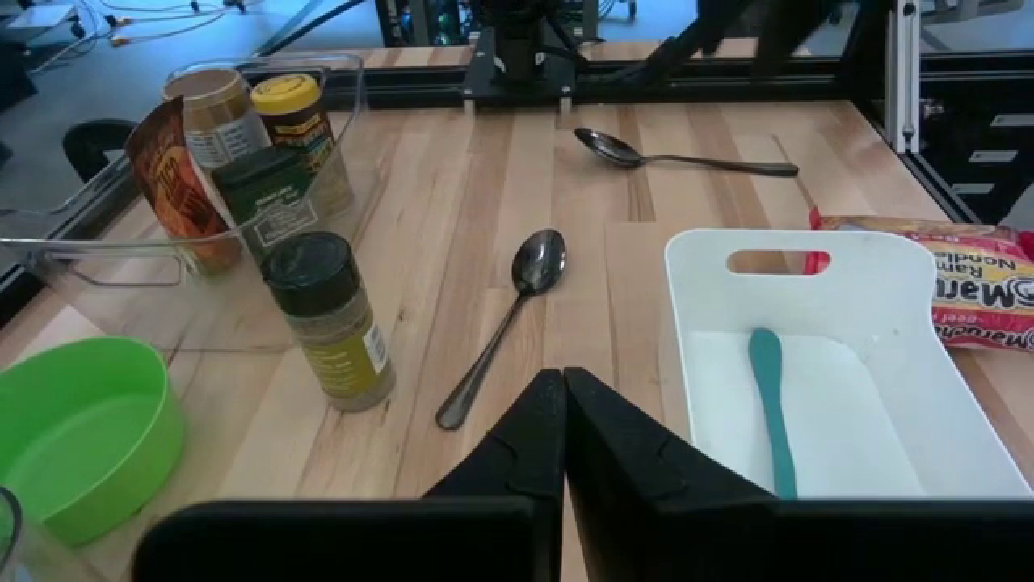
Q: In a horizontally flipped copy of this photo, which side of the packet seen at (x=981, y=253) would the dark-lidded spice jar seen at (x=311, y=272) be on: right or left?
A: right
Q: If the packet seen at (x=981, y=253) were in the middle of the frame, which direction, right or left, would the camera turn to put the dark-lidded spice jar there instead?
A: left
